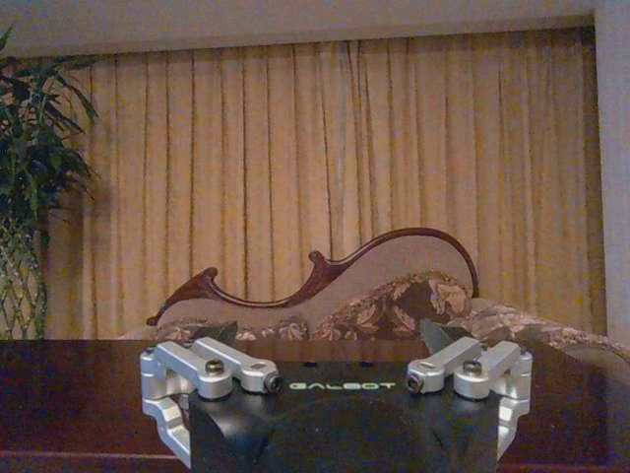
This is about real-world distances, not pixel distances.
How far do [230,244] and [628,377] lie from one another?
210.0cm

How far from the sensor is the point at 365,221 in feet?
8.203

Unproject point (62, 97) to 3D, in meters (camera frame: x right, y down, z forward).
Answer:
(-1.647, -0.943, 2.532)

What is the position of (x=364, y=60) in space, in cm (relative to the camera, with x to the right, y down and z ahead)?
(36.1, -118.6, 254.6)

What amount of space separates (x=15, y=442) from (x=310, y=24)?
7.820 ft

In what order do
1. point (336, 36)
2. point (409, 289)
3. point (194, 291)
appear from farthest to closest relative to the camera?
point (336, 36), point (194, 291), point (409, 289)

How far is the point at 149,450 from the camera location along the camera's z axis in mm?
397

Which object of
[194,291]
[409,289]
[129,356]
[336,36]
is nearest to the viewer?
[129,356]

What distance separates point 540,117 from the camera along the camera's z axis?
8.084 ft

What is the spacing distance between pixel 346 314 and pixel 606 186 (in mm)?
1564

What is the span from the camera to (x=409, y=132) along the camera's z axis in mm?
2518

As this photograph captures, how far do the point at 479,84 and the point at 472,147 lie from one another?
0.420 metres

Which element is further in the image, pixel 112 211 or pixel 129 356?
pixel 112 211

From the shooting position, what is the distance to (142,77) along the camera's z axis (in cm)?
262.5

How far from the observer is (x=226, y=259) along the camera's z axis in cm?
257.2

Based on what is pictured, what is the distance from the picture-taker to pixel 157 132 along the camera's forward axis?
2609mm

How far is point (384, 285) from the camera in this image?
1.741 m

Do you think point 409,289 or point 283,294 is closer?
point 409,289

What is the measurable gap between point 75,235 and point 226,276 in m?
1.092

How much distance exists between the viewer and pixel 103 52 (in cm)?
254.2

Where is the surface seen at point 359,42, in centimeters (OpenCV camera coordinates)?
(32.9, -130.7, 255.0)

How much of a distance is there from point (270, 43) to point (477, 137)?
148.5 cm

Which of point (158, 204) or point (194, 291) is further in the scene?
point (158, 204)
